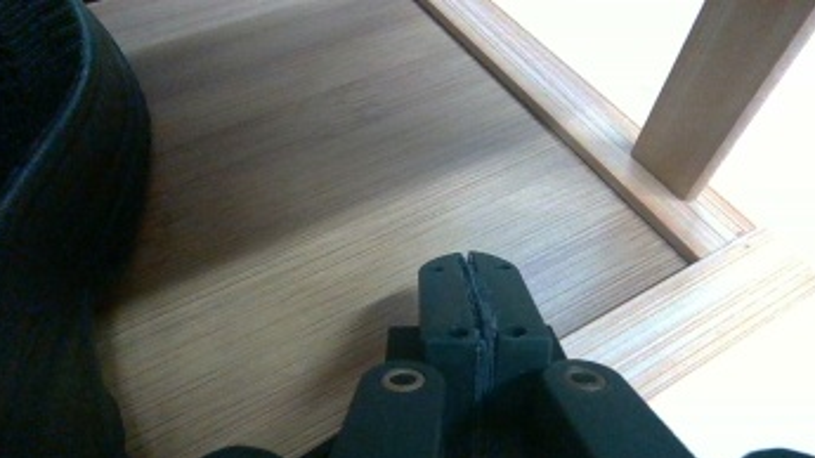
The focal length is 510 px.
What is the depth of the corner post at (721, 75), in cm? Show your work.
True size ≈ 2.0 cm
Endpoints: (683, 48), (760, 102)
Size in the image = √((760 - 683)² + (102 - 48)²) = 94 px
Distance = focal length × true size / size in the image = 510 × 2.0 / 94 = 10.9 cm
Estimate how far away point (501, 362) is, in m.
0.075
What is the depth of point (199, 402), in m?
0.104
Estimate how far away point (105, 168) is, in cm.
11.8
